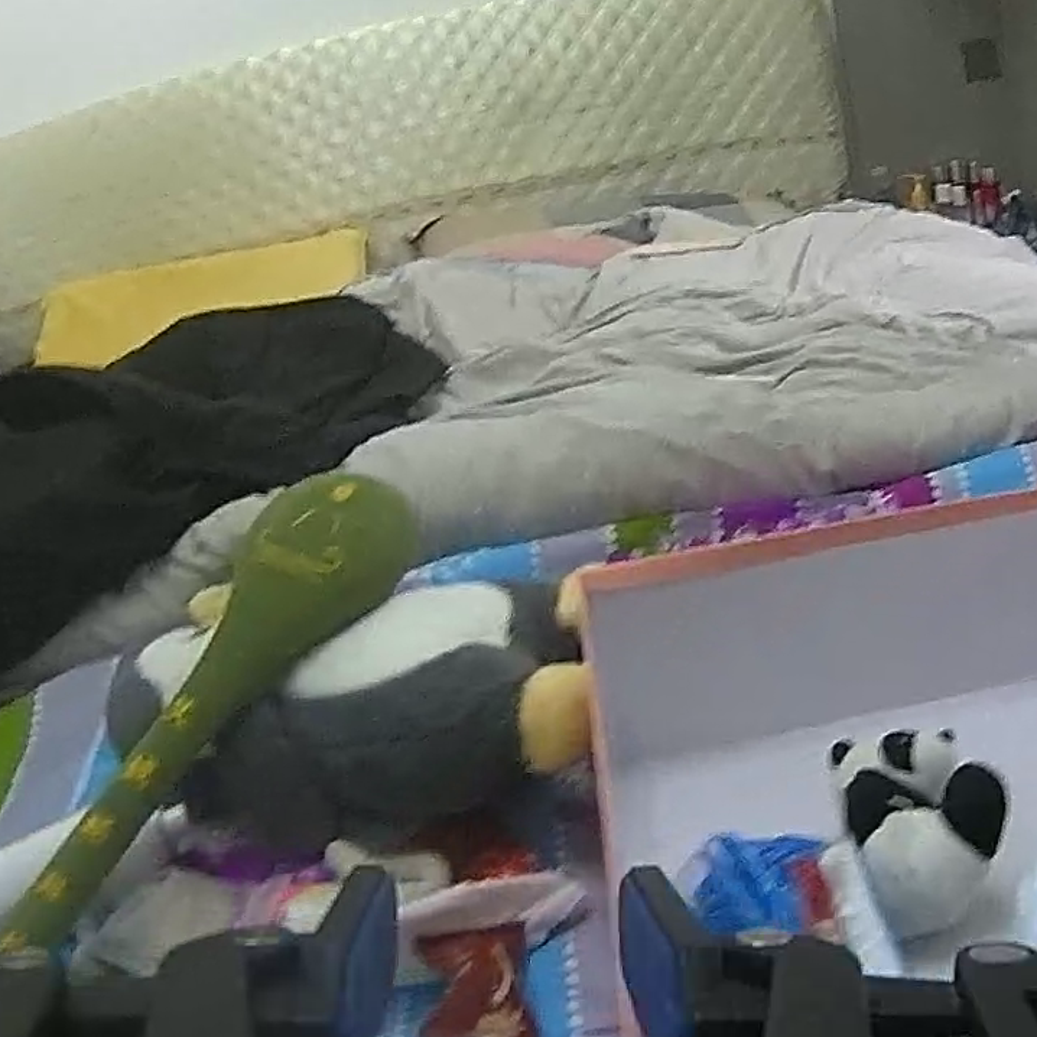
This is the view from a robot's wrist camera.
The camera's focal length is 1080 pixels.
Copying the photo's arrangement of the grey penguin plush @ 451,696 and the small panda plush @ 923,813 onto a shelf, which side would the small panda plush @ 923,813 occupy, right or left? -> Right.
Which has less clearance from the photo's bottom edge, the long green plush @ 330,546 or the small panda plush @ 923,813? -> The small panda plush.
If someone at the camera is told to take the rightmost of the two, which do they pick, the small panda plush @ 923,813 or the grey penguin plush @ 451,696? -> The small panda plush.
